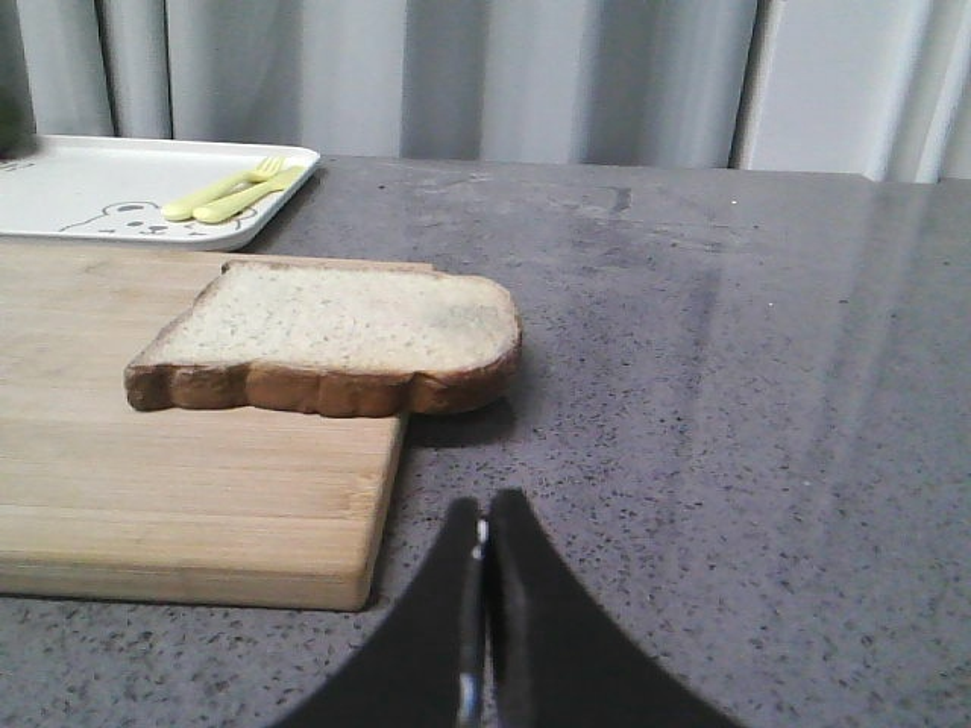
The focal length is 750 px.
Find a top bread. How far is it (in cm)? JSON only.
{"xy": [336, 342], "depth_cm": 28.8}
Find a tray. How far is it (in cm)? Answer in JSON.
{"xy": [88, 190], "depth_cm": 57.4}
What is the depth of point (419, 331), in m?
0.299
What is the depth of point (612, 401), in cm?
32.2
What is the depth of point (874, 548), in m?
0.244
